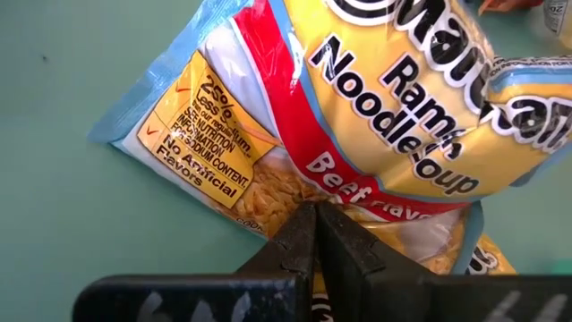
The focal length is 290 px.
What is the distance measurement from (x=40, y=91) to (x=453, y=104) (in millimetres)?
131

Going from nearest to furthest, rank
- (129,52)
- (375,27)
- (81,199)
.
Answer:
(375,27), (81,199), (129,52)

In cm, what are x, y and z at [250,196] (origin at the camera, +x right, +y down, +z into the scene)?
(-1.2, 1.2, 10.0)

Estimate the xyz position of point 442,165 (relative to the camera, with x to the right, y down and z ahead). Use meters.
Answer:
(0.044, 0.001, 0.080)

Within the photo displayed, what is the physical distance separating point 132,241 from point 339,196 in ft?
0.234

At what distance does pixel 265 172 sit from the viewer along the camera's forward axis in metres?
0.099

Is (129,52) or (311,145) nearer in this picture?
(311,145)

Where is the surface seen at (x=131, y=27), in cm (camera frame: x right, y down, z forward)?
(-6.3, -5.5, 11.9)

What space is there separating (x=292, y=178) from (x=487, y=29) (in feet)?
0.745

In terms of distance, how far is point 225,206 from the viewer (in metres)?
0.100

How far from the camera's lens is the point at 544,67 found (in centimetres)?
7.7

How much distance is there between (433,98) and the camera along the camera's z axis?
0.249 ft

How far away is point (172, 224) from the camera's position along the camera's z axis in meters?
0.102

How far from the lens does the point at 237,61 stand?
8.6 centimetres

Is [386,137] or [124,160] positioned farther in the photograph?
[124,160]

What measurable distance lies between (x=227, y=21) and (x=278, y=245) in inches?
2.60

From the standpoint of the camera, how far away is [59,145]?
0.097 metres

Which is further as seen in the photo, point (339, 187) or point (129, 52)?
point (129, 52)

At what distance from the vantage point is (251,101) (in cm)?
8.9

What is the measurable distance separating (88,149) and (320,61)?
0.084 metres

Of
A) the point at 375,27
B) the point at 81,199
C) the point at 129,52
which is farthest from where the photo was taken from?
the point at 129,52

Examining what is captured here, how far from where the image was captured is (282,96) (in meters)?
0.084

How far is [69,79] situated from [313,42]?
9.0cm
